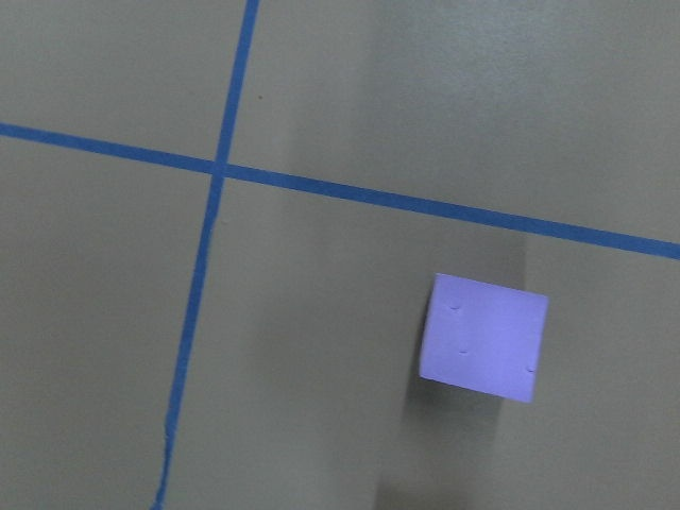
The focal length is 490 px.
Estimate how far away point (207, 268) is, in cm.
36.9
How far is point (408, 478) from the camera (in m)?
0.340
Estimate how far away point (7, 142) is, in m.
0.400
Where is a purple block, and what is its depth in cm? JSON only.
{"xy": [485, 326], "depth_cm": 27.8}
